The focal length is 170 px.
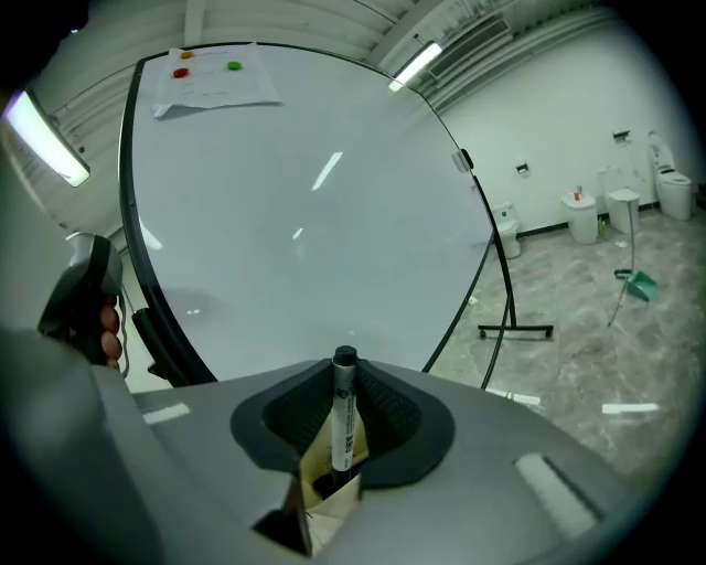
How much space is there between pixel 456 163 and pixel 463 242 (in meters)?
0.434

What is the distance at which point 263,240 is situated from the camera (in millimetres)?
167

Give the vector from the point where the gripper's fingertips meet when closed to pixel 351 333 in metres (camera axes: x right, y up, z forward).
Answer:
(0.006, -0.016, 0.102)

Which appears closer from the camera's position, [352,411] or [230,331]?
[352,411]

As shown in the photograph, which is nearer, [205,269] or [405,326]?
[205,269]

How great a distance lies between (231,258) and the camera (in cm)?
14.7

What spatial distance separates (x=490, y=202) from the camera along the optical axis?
220.3 cm

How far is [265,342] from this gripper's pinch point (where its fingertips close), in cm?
9.6

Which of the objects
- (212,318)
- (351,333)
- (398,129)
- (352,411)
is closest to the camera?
(352,411)

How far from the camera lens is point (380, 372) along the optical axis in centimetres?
8.8

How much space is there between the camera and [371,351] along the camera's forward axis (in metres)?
0.221

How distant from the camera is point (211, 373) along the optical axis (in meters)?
0.122

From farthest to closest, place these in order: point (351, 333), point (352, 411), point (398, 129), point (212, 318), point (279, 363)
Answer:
point (398, 129) → point (351, 333) → point (279, 363) → point (212, 318) → point (352, 411)

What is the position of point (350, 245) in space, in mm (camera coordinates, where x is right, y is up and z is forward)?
(-2, 47, 226)

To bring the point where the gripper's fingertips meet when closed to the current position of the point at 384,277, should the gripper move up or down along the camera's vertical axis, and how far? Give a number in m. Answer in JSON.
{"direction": "up", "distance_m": 0.057}

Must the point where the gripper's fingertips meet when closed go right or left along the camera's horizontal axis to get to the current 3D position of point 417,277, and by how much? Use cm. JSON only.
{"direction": "right", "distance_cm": 12.9}

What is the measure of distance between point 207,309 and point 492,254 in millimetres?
3119

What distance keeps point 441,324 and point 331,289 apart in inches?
10.37

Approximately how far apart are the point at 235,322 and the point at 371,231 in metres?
0.215

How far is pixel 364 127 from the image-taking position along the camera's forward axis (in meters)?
0.284

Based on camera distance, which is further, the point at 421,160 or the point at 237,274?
the point at 421,160

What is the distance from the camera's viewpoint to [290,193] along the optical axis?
189 millimetres

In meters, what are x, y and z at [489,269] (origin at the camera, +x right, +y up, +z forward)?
(1.867, 0.140, 1.894)

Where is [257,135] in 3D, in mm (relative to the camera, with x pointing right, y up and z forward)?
(-130, 200, 168)

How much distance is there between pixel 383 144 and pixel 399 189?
0.121 m

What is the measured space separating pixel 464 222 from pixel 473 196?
0.302 m

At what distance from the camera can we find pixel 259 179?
169 millimetres
